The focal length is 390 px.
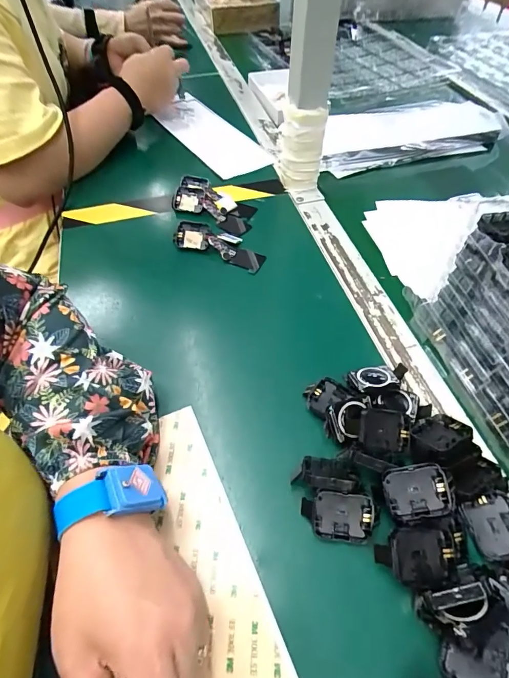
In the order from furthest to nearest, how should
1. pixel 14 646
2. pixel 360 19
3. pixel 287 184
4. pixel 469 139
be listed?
pixel 360 19 → pixel 469 139 → pixel 287 184 → pixel 14 646

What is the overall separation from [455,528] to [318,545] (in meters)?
0.093

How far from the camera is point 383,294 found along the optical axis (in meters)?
0.413

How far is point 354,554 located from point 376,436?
0.086 metres

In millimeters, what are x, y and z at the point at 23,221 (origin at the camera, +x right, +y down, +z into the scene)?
(-396, -202, 662)

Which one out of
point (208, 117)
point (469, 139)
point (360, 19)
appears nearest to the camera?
point (469, 139)

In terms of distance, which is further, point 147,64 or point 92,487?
point 147,64

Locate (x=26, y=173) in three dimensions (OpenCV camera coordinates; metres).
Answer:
(-0.287, -0.208, 0.485)

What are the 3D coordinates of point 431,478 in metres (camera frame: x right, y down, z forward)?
(0.122, 0.097, 0.266)

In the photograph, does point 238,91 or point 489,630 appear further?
point 238,91

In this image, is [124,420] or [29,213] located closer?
[124,420]

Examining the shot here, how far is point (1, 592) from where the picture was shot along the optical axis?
0.618 ft

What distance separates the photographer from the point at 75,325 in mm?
302

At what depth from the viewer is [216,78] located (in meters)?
0.809

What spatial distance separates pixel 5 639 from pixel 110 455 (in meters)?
0.099

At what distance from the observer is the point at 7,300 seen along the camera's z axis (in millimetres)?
274

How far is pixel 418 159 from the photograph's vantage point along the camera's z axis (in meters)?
0.604

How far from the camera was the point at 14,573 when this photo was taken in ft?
0.644

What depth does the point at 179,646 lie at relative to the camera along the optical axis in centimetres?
18.7

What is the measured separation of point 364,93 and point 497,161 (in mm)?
274

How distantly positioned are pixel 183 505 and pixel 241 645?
9.3 cm

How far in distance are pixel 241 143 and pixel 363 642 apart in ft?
2.205

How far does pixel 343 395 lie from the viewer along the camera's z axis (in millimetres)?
333
